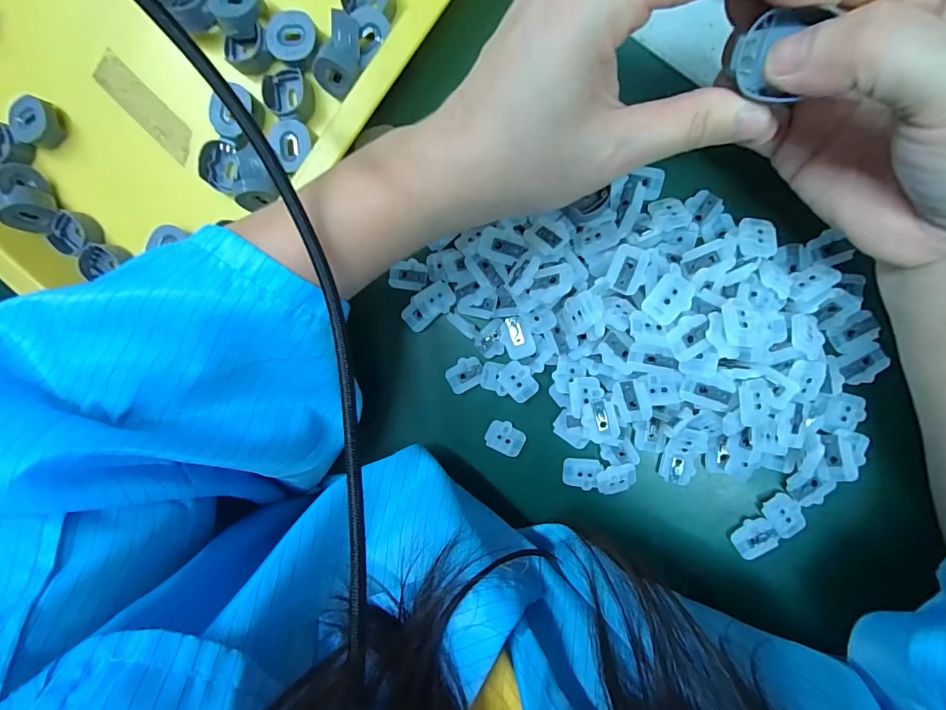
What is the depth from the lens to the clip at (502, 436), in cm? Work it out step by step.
Edges: (487, 428), (523, 447)
Real span parallel to the image plane ≈ 2.3 cm
Span in the image = √((523 − 487)² + (447 − 428)²) = 41 px
Focal length ≈ 430 px
Distance = focal length × real span / span in the image = 430 × 2.3 / 41 = 24.1 cm
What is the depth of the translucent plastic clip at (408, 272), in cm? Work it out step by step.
Edges: (388, 274), (428, 274)
Real span parallel to the image plane ≈ 2.3 cm
Span in the image = 428 − 388 = 40 px
Distance = focal length × real span / span in the image = 430 × 2.3 / 40 = 24.7 cm
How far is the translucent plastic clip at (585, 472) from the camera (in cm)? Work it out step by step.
Edges: (562, 469), (603, 469)
Real span parallel to the image plane ≈ 2.3 cm
Span in the image = 603 − 562 = 41 px
Distance = focal length × real span / span in the image = 430 × 2.3 / 41 = 24.1 cm
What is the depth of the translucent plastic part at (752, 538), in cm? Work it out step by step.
Edges: (736, 550), (771, 526)
Real span parallel to the image plane ≈ 2.3 cm
Span in the image = √((771 − 736)² + (550 − 526)²) = 42 px
Distance = focal length × real span / span in the image = 430 × 2.3 / 42 = 23.5 cm
